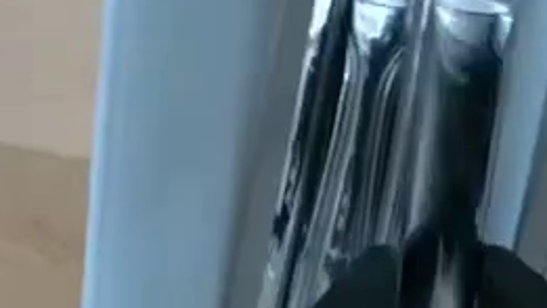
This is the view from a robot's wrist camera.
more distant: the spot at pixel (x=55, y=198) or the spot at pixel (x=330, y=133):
The spot at pixel (x=55, y=198)
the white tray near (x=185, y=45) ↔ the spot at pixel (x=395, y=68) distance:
35 millimeters
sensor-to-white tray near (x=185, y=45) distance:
116 millimeters
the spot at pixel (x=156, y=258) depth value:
123 millimeters
